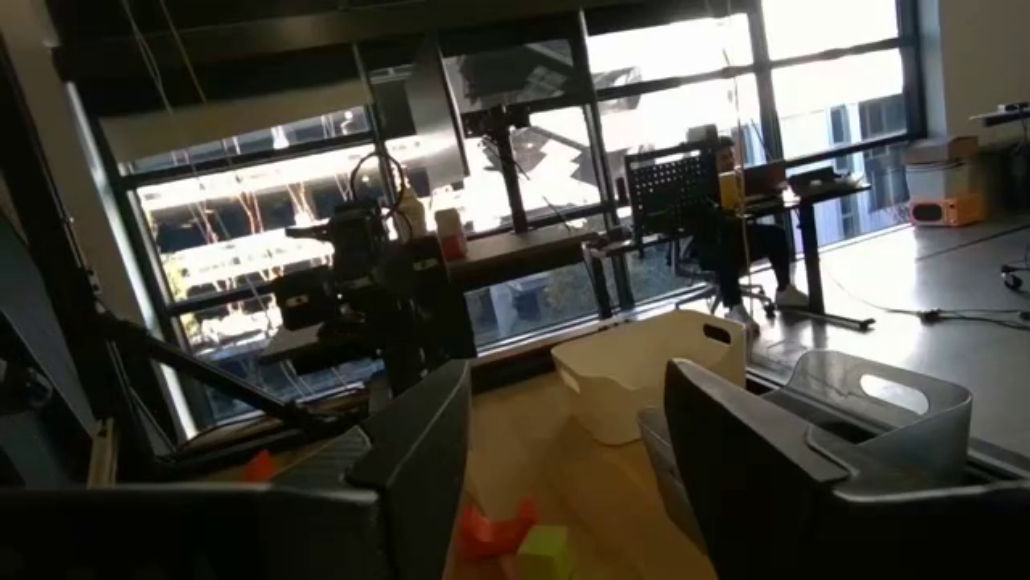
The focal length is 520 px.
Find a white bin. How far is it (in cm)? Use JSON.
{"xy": [609, 363], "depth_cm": 66.4}
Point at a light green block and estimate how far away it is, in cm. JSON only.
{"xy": [544, 550], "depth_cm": 36.3}
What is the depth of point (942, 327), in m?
2.829
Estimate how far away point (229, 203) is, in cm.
315.8
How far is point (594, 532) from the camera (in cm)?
41.3
